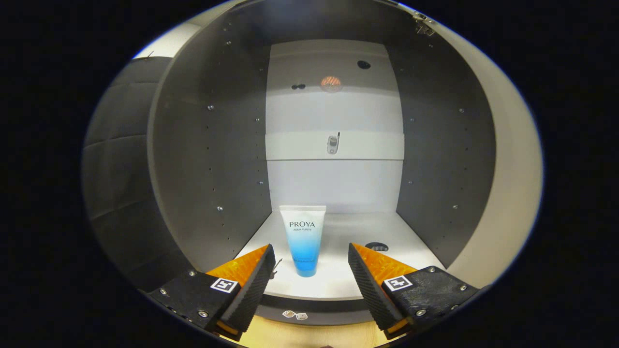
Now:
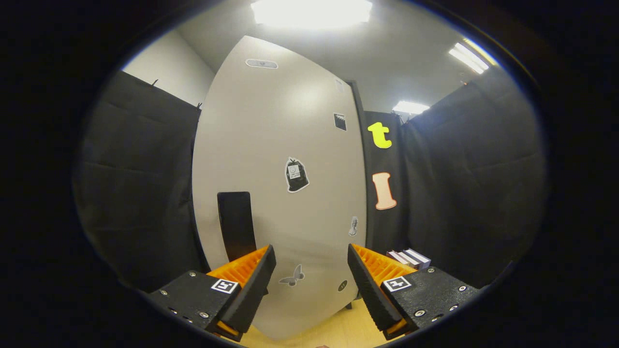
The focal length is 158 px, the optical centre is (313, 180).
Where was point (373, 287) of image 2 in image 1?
on the gripper
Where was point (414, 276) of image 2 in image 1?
on the gripper
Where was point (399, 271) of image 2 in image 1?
on the gripper
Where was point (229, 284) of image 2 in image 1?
on the gripper
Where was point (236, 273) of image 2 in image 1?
on the gripper
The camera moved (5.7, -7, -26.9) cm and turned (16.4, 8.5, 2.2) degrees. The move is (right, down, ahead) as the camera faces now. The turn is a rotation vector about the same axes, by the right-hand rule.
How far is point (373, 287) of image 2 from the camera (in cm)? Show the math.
Match in image 1: it moves with the camera, so can't triangulate
Depth by eye ≈ 7.1 cm
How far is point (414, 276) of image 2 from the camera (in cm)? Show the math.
Match in image 1: it moves with the camera, so can't triangulate
Depth by eye ≈ 6.4 cm
